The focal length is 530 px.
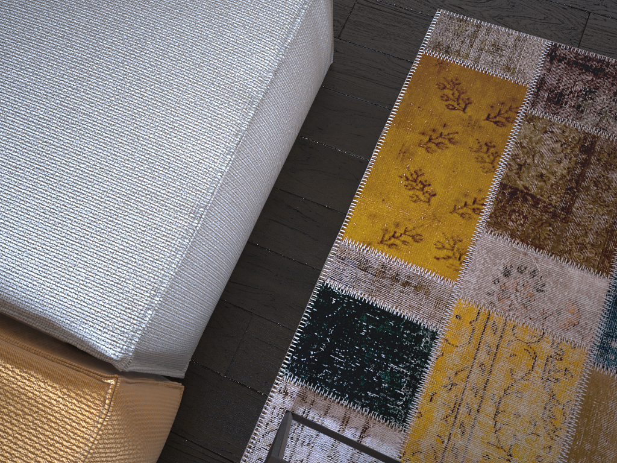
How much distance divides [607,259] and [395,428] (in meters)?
0.60

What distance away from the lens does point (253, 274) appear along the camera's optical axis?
49.0 inches

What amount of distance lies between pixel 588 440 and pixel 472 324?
32cm

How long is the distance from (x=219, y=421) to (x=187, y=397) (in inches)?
3.5

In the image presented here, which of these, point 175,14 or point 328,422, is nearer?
point 175,14

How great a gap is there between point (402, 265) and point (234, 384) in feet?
1.50

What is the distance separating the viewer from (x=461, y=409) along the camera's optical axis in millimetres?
1114

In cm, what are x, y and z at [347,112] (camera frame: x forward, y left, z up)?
(135, -10, 31)

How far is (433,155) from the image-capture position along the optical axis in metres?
1.29

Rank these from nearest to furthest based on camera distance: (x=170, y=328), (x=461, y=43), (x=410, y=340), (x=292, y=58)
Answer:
(x=170, y=328) → (x=292, y=58) → (x=410, y=340) → (x=461, y=43)

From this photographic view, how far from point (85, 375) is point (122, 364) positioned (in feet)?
0.19

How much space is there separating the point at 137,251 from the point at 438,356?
0.66m

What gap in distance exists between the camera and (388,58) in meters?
1.39

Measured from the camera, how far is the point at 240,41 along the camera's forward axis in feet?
3.31

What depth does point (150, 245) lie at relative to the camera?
905 mm

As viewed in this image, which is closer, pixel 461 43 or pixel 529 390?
pixel 529 390

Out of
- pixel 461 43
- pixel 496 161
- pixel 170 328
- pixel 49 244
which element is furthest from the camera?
pixel 461 43

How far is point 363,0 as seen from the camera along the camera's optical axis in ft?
4.77

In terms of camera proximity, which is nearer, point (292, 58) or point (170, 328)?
point (170, 328)

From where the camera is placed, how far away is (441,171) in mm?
1276

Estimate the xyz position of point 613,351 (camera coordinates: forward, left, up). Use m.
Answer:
(1.12, -0.64, -0.25)

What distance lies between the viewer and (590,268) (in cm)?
118

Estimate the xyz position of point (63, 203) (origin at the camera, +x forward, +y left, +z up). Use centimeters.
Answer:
(91, 42, 5)
